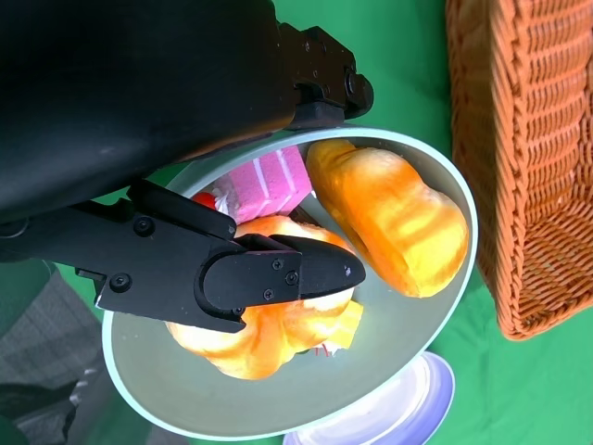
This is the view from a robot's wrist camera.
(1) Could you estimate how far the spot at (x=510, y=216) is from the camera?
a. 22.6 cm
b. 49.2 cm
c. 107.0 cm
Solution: a
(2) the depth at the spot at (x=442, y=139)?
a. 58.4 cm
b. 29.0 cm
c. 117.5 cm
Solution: b
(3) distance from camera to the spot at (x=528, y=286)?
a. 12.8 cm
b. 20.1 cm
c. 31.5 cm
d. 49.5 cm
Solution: c
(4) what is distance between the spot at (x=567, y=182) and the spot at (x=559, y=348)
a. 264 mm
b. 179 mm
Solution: a
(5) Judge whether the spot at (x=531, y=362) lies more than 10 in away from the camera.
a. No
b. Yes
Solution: b
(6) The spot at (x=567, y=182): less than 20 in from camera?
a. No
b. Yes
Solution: b
